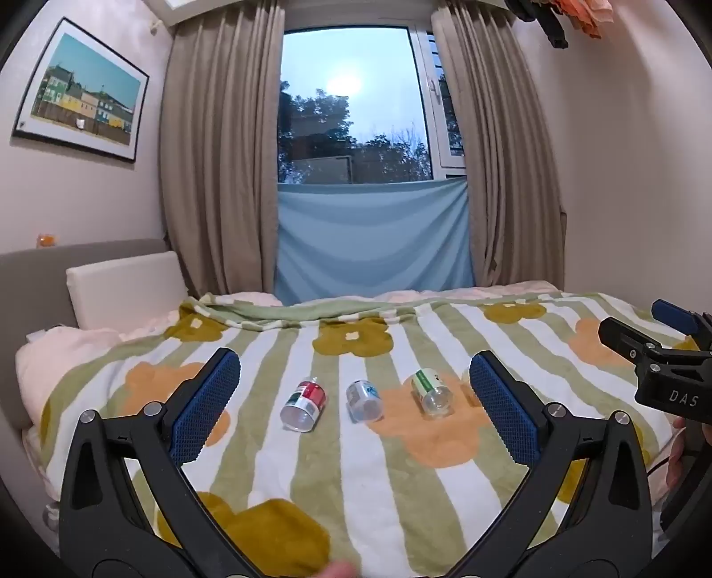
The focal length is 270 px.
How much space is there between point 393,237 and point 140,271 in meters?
1.200

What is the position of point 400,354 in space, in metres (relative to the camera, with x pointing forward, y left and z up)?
(0.723, -0.124, -0.218)

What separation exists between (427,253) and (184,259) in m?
1.239

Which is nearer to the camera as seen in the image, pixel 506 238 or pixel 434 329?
pixel 434 329

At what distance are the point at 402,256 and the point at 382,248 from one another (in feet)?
0.377

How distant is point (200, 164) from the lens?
110.8 centimetres

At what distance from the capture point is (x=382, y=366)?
671mm

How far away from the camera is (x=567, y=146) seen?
3.329ft

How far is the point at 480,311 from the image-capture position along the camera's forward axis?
853 millimetres

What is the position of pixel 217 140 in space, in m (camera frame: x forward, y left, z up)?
(1.082, 0.656, 0.640)

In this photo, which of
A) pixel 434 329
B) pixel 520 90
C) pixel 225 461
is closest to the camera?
pixel 225 461

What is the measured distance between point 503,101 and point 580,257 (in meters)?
0.938

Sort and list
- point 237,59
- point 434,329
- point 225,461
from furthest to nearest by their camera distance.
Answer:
point 237,59
point 434,329
point 225,461

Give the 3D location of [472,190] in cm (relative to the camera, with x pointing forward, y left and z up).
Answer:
(127.7, -60.6, 43.4)

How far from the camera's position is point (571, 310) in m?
0.692

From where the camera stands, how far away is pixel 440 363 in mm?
652

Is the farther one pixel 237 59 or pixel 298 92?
pixel 298 92

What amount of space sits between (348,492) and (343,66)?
183.1 cm

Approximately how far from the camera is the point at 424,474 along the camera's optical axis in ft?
1.028

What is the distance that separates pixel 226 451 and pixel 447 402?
1.358ft

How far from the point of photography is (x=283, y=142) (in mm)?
1335

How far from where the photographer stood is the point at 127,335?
2.217 feet

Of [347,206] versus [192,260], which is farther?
[347,206]
